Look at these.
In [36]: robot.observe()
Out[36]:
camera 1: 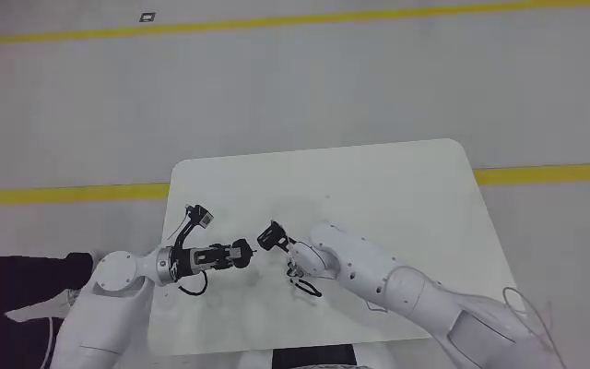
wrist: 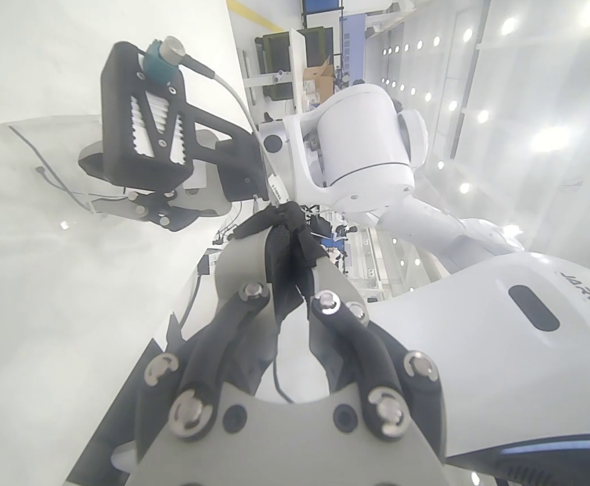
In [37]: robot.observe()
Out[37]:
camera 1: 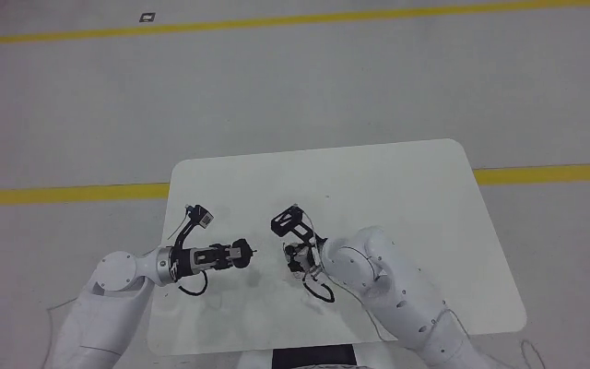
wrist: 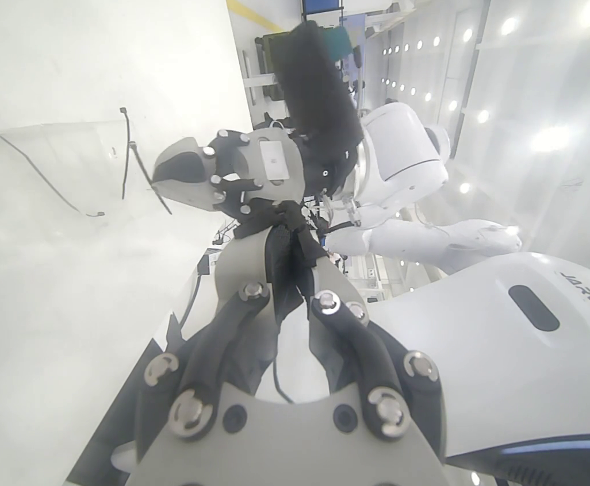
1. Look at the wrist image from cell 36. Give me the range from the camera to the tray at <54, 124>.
The depth is 227 millimetres.
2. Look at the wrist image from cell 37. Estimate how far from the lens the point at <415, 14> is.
Roughly 5685 millimetres.
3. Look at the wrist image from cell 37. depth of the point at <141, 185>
Maybe 324 millimetres.
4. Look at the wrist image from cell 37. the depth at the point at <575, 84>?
It's 3252 millimetres away.
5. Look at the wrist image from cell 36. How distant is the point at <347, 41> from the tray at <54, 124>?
I'd say 6848 millimetres.
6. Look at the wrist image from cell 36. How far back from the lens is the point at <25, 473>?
204 millimetres, roughly.
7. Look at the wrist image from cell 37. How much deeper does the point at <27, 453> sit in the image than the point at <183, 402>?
145 millimetres farther.
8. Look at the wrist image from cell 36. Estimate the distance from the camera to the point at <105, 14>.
It's about 276 millimetres away.
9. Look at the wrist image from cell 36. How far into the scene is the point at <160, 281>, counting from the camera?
It's roughly 355 millimetres from the lens.
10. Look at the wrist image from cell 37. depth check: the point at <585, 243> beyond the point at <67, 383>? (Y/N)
Y.
